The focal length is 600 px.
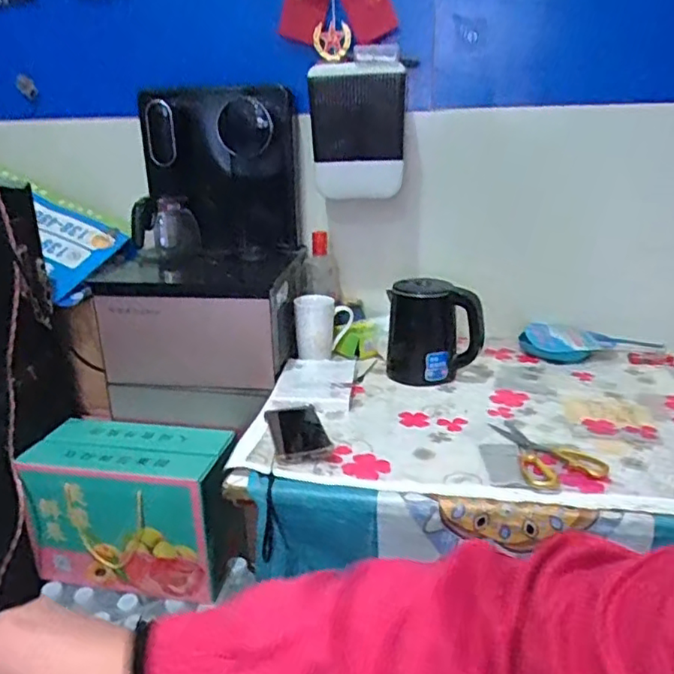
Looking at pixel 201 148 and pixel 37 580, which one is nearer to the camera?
pixel 37 580

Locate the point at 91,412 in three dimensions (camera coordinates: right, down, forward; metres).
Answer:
(-0.483, 0.148, 1.181)

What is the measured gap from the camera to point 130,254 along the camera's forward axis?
1241mm

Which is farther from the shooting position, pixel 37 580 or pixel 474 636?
pixel 37 580

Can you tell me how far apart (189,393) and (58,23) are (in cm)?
76.5

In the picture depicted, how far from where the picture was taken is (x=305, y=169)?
1.117 metres

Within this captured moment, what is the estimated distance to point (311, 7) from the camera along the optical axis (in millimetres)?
1022

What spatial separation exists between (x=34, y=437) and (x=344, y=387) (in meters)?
0.523

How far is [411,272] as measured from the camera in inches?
51.55

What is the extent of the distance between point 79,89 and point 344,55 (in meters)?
0.574

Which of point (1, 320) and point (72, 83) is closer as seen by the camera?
point (1, 320)

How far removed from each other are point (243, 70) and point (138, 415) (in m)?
0.669

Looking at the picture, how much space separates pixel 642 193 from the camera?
110.0 cm

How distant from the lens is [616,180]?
1.064 metres

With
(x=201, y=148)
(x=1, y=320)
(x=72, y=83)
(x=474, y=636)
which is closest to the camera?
(x=474, y=636)

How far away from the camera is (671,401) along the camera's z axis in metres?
0.988

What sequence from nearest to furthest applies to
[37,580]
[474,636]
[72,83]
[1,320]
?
[474,636] < [1,320] < [37,580] < [72,83]

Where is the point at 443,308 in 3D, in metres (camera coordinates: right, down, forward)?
(0.182, -0.048, 1.035)

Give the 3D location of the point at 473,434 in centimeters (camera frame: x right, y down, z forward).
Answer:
(20.2, 14.3, 88.8)

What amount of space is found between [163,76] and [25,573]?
950 mm

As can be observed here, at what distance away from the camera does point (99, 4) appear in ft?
3.698

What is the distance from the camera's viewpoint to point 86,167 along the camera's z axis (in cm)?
120.2

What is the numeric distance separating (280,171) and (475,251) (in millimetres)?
429
